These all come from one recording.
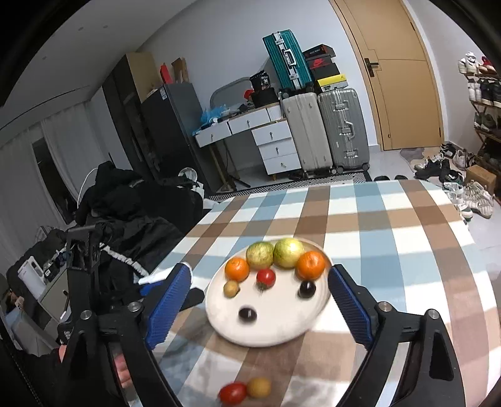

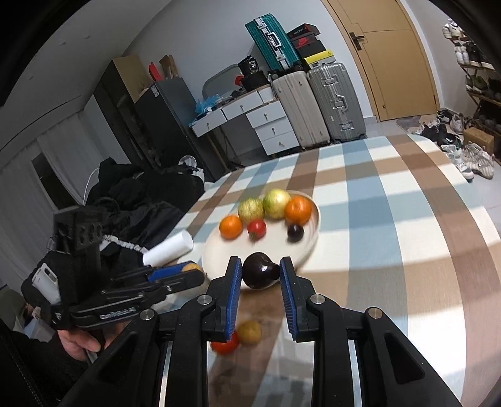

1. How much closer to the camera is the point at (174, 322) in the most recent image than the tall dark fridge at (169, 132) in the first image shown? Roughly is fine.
189 cm
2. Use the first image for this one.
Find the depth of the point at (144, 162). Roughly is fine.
242 cm
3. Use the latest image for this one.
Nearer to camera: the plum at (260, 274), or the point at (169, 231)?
the plum at (260, 274)
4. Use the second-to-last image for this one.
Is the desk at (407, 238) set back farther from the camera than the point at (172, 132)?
no
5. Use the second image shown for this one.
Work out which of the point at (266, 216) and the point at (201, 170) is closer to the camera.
the point at (266, 216)
